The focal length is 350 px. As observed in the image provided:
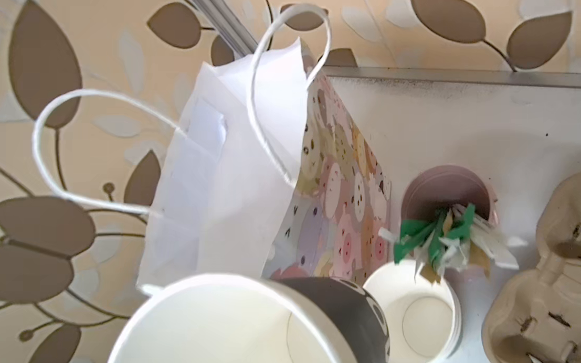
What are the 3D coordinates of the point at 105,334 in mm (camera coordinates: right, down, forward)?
(-320, 260, 680)

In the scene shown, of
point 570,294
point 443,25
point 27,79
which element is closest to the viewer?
point 570,294

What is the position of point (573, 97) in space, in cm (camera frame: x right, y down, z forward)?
(36.9, -10.4, 41.3)

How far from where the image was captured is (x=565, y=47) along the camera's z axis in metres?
0.418

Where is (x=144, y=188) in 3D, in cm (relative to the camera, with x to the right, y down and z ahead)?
(-25.2, 1.6, 69.3)

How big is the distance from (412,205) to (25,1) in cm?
55.1

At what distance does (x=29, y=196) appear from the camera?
1.886ft

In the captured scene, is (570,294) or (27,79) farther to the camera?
(27,79)

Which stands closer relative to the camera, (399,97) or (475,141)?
(475,141)

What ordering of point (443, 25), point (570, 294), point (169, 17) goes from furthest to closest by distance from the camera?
1. point (169, 17)
2. point (443, 25)
3. point (570, 294)

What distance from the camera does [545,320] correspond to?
0.313 m

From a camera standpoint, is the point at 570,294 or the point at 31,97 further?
the point at 31,97

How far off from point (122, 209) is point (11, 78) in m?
0.212

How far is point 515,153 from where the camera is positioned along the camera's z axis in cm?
42.2

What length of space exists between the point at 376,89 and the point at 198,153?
360mm

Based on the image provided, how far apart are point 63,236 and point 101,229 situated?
53 millimetres

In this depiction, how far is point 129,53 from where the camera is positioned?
645 millimetres

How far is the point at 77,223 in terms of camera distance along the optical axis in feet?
2.051

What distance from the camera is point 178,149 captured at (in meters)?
0.336

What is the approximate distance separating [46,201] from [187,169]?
1.190 ft

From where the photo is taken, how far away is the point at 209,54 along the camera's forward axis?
2.473ft

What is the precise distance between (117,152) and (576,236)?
26.49 inches

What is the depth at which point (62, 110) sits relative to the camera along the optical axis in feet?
1.935
